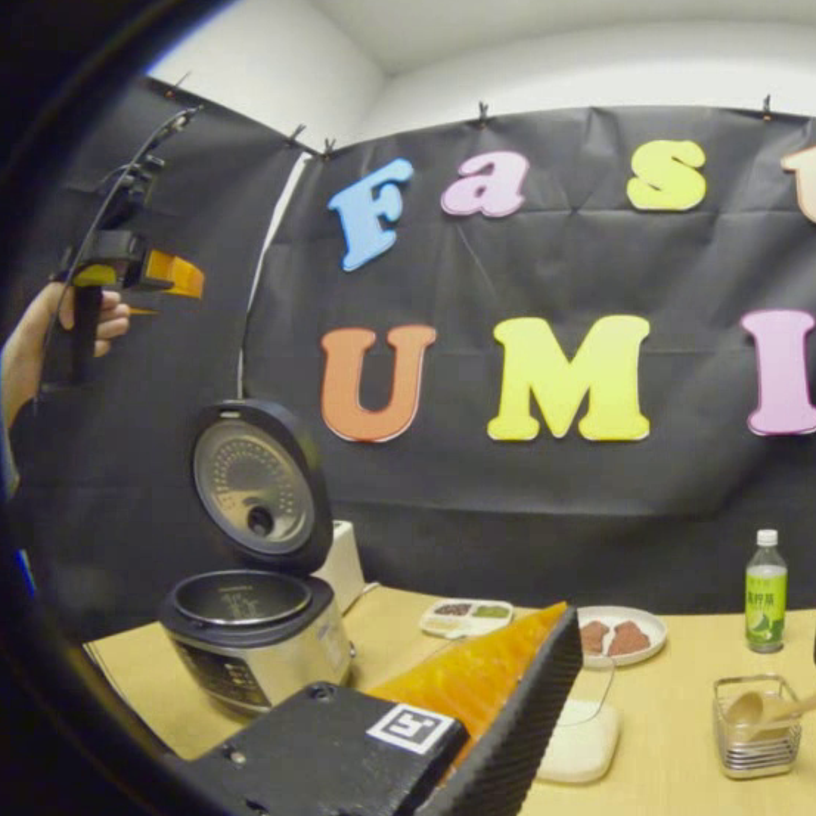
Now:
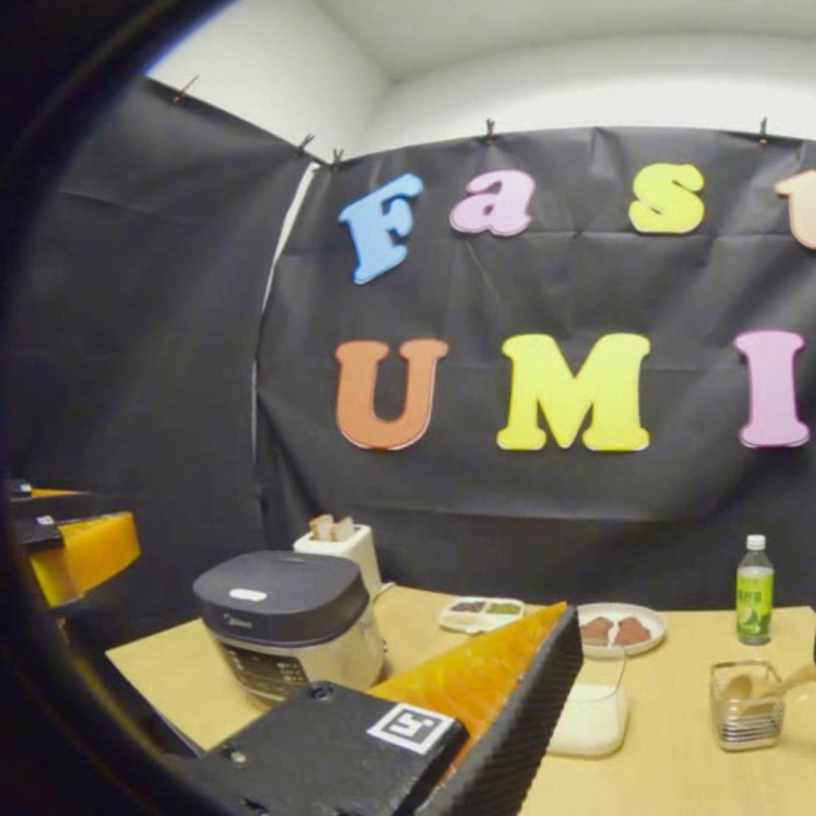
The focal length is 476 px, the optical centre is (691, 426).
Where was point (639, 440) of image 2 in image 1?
[639, 428]
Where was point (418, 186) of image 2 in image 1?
[408, 171]
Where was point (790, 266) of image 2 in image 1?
[798, 243]
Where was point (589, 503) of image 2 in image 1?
[587, 497]
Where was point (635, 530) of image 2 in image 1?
[635, 526]
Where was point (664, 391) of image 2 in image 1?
[666, 376]
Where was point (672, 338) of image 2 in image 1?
[673, 319]
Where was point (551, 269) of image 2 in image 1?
[545, 250]
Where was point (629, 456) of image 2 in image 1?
[629, 446]
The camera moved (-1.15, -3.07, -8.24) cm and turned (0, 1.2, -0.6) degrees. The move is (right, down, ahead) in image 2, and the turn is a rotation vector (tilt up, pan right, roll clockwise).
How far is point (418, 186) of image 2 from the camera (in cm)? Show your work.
In image 1: (408, 171)
Lens distortion: too large to triangulate
Depth ≈ 98.3 cm
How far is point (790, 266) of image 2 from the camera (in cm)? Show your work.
In image 1: (798, 243)
Lens distortion: too large to triangulate
Depth ≈ 109.7 cm
